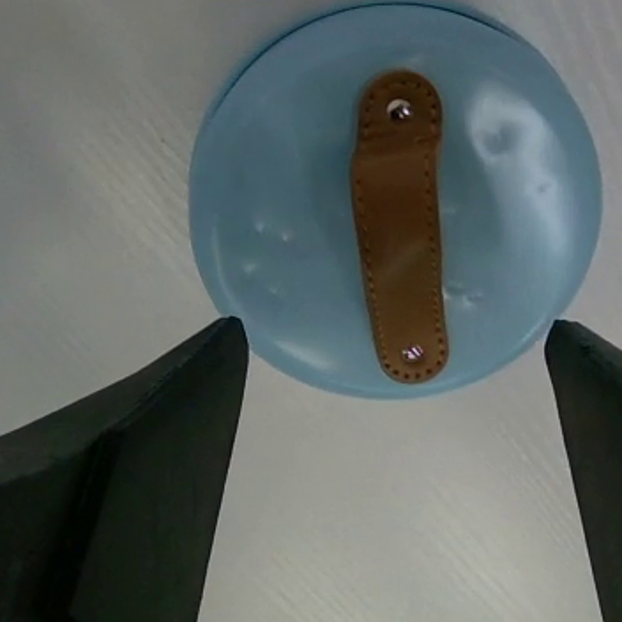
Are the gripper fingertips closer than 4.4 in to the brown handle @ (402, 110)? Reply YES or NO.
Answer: YES
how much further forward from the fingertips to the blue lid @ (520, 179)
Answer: around 1.6 in
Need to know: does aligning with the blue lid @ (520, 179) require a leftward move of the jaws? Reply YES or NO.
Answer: NO
